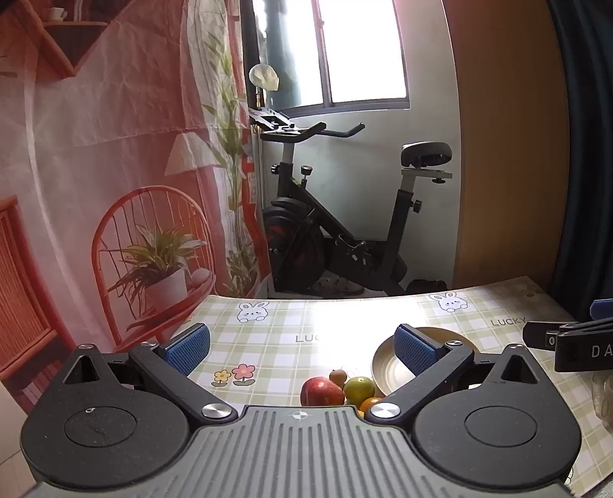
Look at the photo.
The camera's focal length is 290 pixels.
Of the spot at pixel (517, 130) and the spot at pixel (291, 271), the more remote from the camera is the spot at pixel (291, 271).
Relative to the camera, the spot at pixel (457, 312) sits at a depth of 21.7 in.
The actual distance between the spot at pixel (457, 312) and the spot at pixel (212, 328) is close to 21.2 in.
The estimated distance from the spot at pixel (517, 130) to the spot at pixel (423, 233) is 37.1 in.
